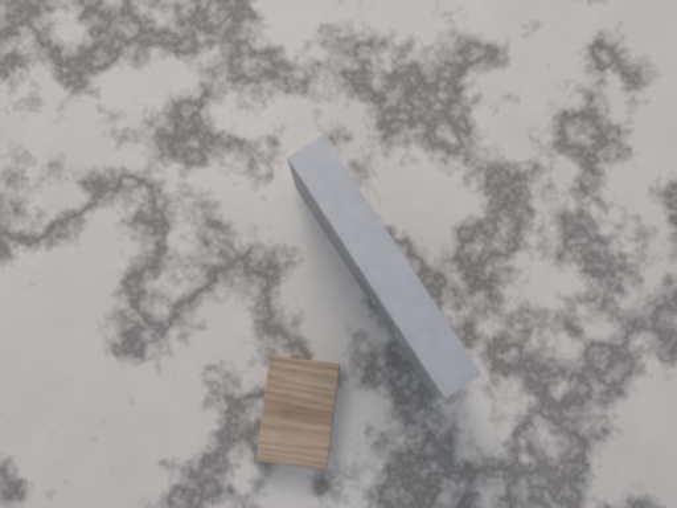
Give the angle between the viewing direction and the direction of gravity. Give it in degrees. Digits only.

4

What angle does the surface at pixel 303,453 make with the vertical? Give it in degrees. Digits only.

90

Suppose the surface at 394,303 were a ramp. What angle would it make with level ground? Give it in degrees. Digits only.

1

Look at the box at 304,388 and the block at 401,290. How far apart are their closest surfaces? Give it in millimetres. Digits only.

32

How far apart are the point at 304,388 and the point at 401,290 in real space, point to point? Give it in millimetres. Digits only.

114

